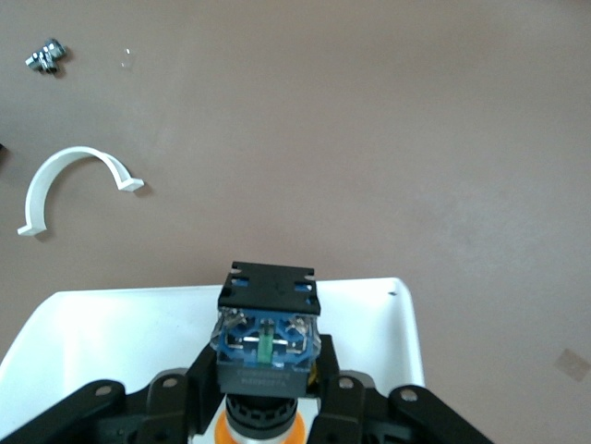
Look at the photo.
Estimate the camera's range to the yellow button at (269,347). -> About 12.1cm.
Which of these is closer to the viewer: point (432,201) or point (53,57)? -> Point (432,201).
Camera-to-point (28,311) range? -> About 52.2cm.
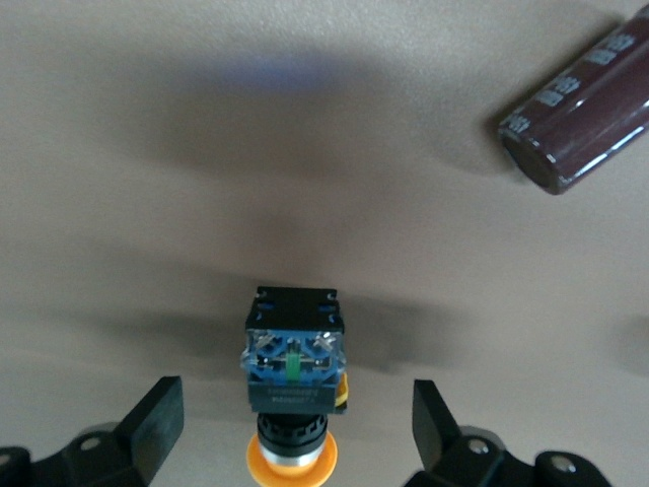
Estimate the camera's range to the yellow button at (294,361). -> About 13.8cm.
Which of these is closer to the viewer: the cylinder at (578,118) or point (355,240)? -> The cylinder at (578,118).
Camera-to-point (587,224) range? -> About 15.1cm.
